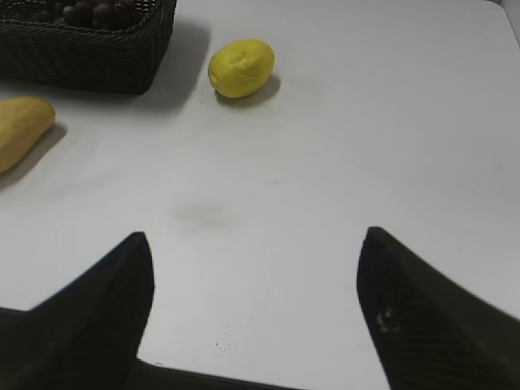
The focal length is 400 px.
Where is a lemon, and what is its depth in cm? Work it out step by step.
Pixel: (240, 67)
Opposite edges: (208, 69), (273, 69)
Apparent span = 273 − 208 = 65 px
True span ≈ 7.5 cm
Depth = focal length × true span / apparent span = 400 × 7.5 / 65 = 46.2 cm
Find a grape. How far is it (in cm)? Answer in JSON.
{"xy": [97, 14], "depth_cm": 48.7}
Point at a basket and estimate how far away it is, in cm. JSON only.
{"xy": [89, 49], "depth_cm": 39.9}
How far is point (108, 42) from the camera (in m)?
0.385
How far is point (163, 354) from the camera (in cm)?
30.4
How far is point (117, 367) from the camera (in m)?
0.094
